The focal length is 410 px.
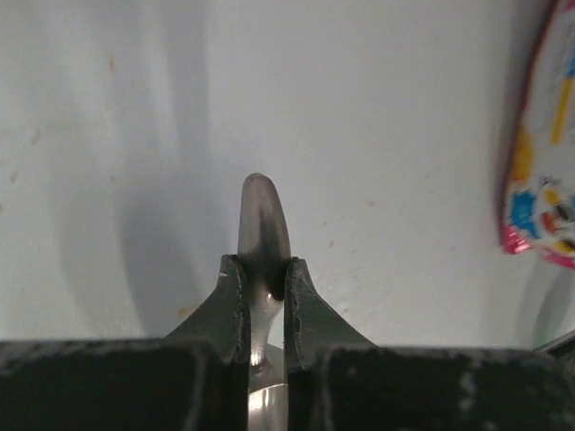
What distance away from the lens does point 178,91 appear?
0.187 meters

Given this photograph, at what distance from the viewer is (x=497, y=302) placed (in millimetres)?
406

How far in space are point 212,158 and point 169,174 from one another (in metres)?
0.023

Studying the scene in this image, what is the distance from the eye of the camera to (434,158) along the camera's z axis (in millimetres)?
285

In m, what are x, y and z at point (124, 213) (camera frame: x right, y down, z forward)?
(-0.080, -0.001, 0.196)

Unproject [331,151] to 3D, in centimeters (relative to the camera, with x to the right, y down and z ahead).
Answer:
(2.6, -3.8, 24.1)

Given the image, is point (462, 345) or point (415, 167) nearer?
point (415, 167)

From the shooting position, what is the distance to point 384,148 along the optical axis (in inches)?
10.23

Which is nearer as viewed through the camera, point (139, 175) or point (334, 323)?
point (334, 323)

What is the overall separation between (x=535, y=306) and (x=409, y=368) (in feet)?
1.646

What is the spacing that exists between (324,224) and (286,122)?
73 millimetres

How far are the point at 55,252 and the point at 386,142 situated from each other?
196 millimetres

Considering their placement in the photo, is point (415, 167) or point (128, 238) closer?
point (128, 238)

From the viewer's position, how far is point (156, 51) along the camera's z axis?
0.176 metres

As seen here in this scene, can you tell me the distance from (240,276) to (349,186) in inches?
6.00

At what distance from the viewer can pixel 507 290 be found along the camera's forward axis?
0.406 metres

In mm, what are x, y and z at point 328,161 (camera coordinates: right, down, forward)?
(24, -32, 243)

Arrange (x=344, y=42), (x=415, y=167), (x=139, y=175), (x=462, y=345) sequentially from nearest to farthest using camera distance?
1. (x=139, y=175)
2. (x=344, y=42)
3. (x=415, y=167)
4. (x=462, y=345)

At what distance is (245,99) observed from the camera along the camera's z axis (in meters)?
0.203

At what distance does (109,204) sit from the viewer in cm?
19.0

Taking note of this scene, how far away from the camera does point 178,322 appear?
23.5 cm

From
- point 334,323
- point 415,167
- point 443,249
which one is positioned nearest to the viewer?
point 334,323

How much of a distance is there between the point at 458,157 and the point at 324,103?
0.416ft
